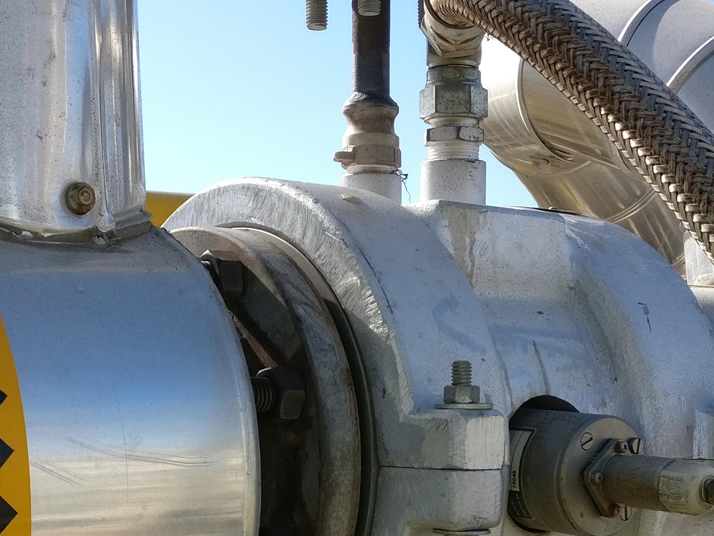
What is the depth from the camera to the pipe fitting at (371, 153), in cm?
88.8
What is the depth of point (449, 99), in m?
0.910
